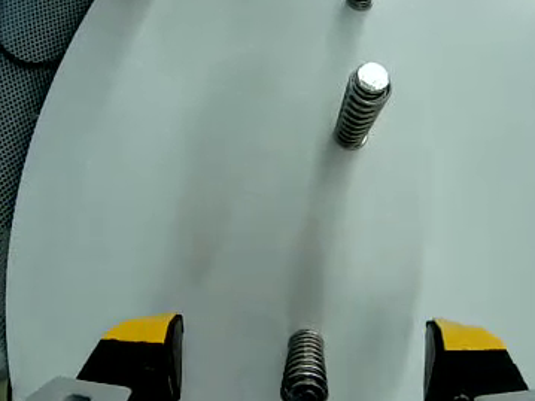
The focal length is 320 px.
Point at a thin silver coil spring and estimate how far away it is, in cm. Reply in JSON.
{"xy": [367, 85], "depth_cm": 10.2}
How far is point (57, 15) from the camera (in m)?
0.192
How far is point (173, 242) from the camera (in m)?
0.149
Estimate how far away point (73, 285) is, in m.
0.144
